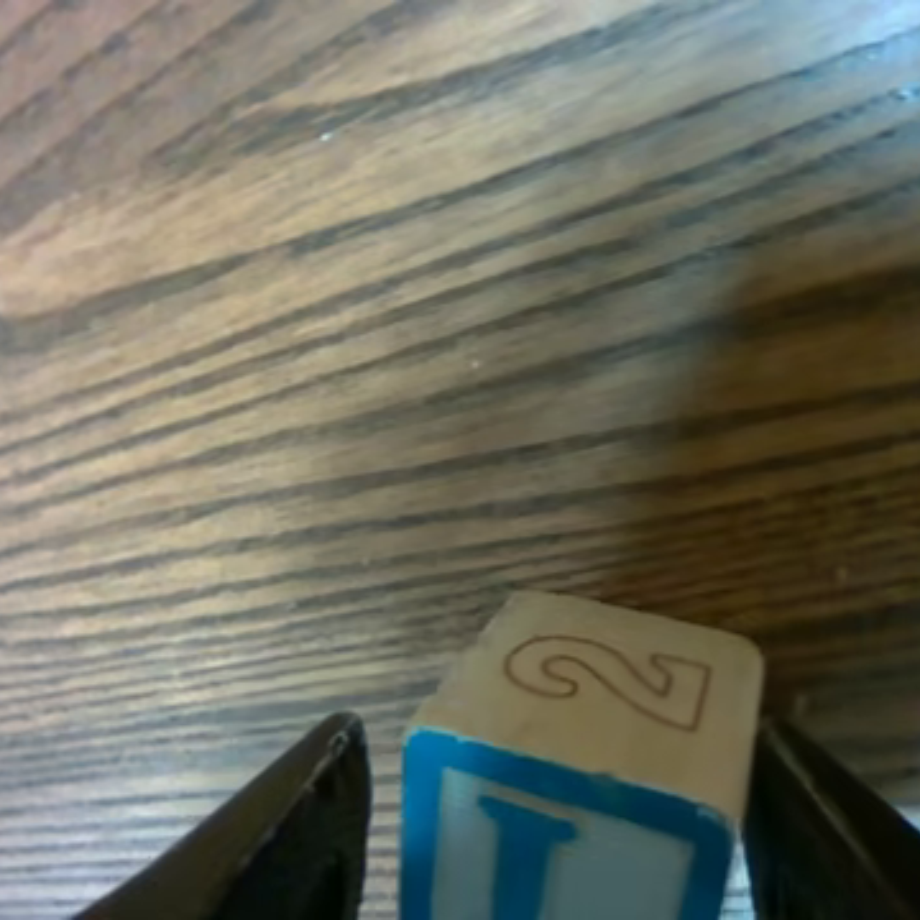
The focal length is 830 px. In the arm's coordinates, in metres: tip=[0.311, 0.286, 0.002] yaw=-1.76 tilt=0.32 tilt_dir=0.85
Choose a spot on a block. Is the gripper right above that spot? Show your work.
Block: at (586, 729)
Going straight down, the gripper lands at: (550, 760)
Offset right in the image ~ 0.008 m
Offset up in the image ~ 0.017 m
Image right, in the arm's axes = (cos(yaw), sin(yaw)) = (cos(-1.76), sin(-1.76)) = (-0.188, -0.982)
Image up, in the arm's axes = (-sin(yaw), cos(yaw)) = (0.982, -0.188)
Move = offset right * image right + offset up * image up = 0.008 * (-0.188, -0.982) + 0.017 * (0.982, -0.188) = (0.015, -0.011) m
Goal = tip + move = (0.311, 0.286) + (0.015, -0.011) = (0.326, 0.275) m
Distance to move = sqrt(0.015**2 + (-0.011)**2) = 0.019 m
Lined up (within 0.02 m)? 0.019 < 0.02, so yes
